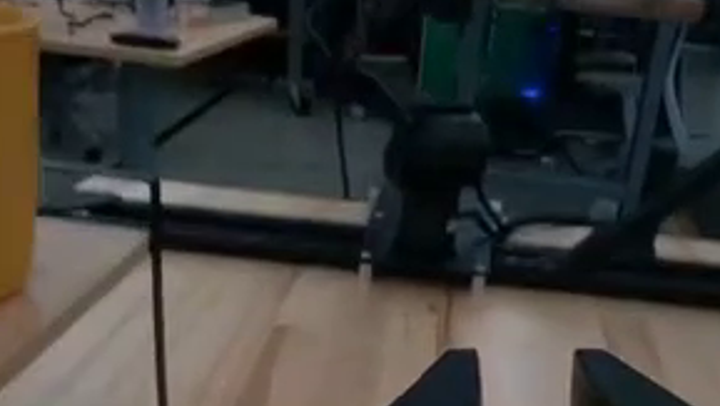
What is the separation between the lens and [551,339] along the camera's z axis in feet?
2.23

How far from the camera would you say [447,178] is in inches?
30.09

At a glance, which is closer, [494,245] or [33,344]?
[33,344]

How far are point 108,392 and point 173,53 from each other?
166.9cm

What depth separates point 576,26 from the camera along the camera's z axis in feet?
10.20

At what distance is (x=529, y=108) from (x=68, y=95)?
5.969 feet

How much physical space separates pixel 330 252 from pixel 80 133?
2.75m

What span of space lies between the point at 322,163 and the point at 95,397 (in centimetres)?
320.3

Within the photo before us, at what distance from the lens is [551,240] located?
2.858 feet

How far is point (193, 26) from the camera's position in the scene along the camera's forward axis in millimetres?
2485

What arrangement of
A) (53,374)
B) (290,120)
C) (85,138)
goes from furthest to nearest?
(290,120) → (85,138) → (53,374)

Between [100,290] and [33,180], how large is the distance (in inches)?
2.59

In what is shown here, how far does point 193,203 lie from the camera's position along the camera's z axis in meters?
0.93

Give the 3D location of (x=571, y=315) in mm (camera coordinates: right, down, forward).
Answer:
(197, 104, 727)

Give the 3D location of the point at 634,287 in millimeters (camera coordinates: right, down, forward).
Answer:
(269, 83, 761)

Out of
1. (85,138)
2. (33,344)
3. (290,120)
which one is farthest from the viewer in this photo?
(290,120)

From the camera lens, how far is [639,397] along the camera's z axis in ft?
0.27

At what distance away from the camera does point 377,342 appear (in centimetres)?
66.1

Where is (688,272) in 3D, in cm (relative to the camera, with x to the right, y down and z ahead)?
(33.8, 7.1, 78.9)

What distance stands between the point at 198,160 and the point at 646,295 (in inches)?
121.23

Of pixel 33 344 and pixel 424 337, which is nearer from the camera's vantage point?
pixel 33 344

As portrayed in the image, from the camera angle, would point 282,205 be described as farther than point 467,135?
Yes

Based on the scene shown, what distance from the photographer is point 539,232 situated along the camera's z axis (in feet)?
2.92
